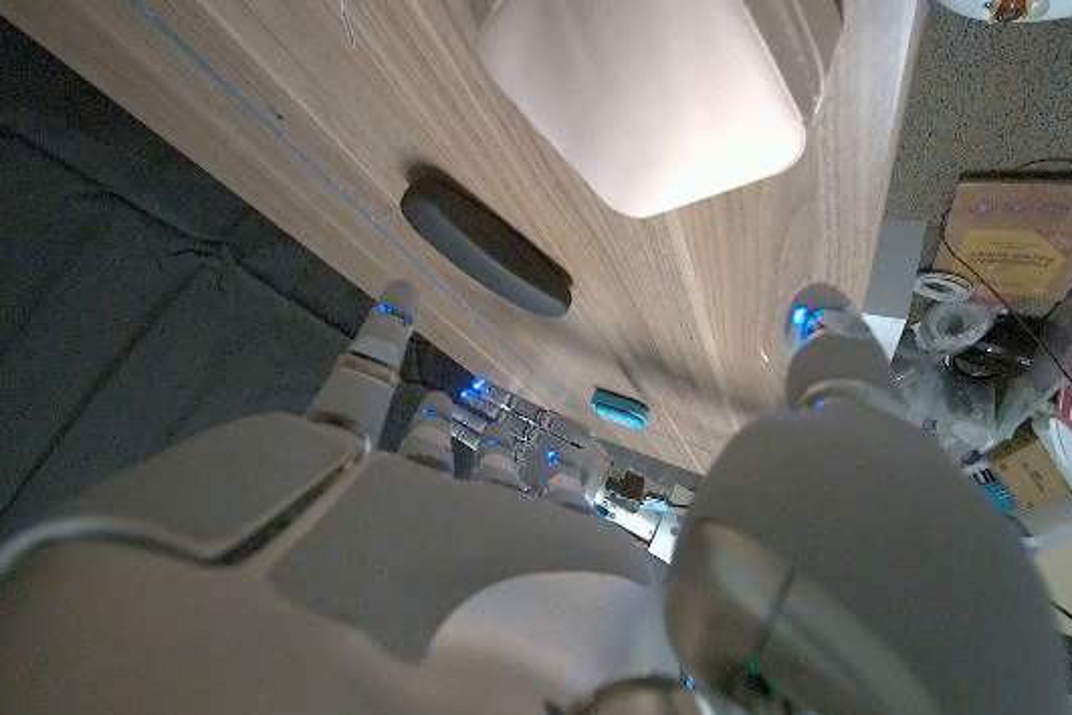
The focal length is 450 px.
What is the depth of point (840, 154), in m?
0.20
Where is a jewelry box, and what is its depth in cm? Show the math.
Location: (647, 101)
Opposite edges: (521, 109), (816, 109)
Size in the image = 816 - 521 = 295 px
Physical size ~ 11.1 cm
Depth = focal length * physical size / size in the image = 450 * 11.1 / 295 = 16.9 cm
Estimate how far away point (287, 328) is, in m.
0.77
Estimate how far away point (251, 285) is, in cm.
70.3
